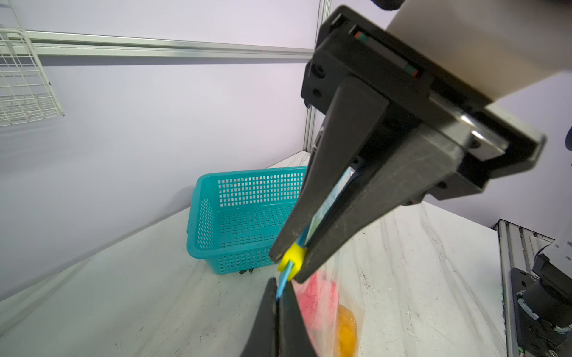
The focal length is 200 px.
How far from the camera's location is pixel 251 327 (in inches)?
13.91

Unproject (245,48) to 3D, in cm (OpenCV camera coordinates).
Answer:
(-9.7, -32.9, 55.9)

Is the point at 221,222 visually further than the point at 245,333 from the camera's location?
Yes

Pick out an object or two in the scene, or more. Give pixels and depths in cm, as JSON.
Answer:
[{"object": "light-blue zipper strip", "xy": [282, 284], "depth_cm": 8.6}, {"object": "small yellow slider", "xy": [292, 258], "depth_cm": 8.8}]

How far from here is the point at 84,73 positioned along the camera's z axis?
363mm

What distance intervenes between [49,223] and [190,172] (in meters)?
0.292

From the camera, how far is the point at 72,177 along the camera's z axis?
1.328 ft

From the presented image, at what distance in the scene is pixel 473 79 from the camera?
0.255 ft

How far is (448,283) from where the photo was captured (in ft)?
1.453

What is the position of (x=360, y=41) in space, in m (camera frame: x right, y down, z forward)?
(0.034, -0.053, 0.085)

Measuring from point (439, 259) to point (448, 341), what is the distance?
187mm

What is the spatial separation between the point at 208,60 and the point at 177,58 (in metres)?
0.079

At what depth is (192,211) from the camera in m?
0.430

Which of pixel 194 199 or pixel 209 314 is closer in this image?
pixel 209 314

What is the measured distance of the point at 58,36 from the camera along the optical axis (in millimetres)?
311

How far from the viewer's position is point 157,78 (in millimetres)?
448

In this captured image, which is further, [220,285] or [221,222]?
[221,222]

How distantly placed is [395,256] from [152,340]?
0.523 m
